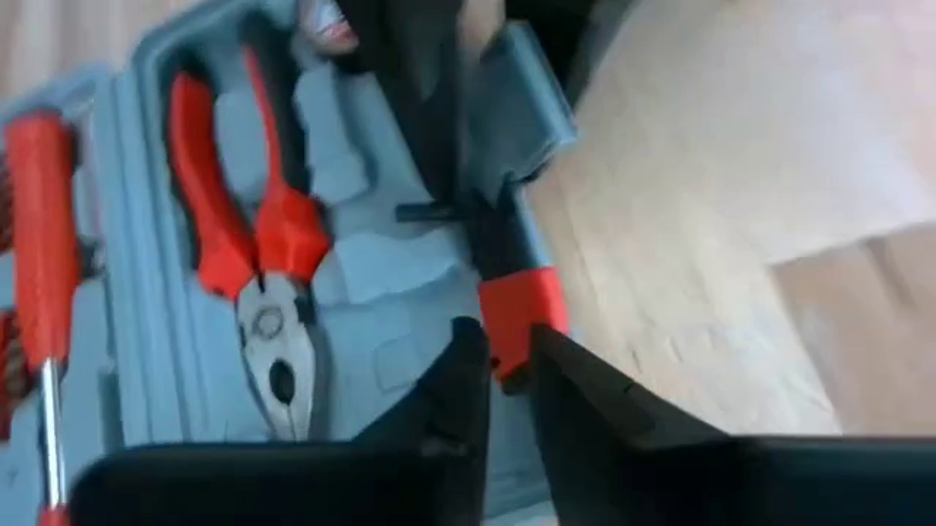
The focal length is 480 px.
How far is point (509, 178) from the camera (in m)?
0.13
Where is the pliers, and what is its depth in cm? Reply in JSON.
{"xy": [258, 268], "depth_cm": 15.5}
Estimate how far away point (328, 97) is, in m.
0.16
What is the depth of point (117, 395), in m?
0.16
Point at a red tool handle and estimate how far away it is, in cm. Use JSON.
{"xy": [40, 155], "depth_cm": 18.8}
